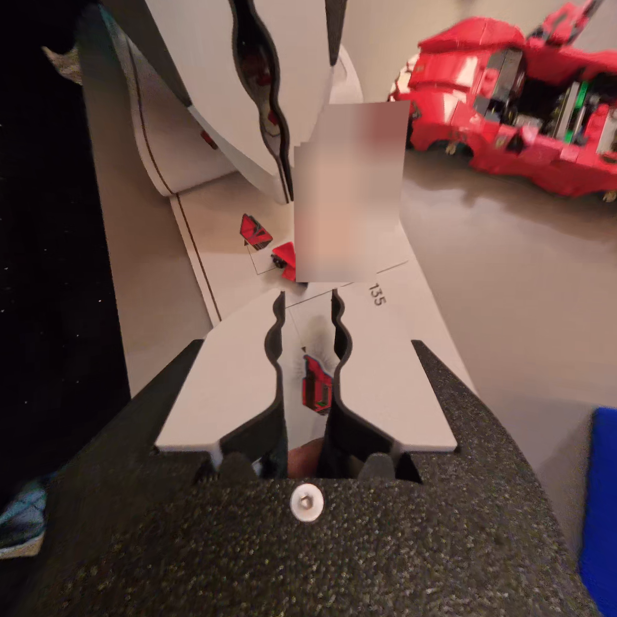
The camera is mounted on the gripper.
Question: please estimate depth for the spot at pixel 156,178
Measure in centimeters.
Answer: 15.8 centimeters

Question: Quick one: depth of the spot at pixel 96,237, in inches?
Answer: 7.6 inches

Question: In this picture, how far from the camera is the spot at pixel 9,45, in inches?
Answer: 7.4 inches

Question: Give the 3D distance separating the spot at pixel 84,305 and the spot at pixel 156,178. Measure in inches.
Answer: 4.2 inches

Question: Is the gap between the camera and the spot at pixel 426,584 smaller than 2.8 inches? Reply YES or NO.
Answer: YES

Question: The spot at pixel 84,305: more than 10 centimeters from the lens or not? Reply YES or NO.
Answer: YES

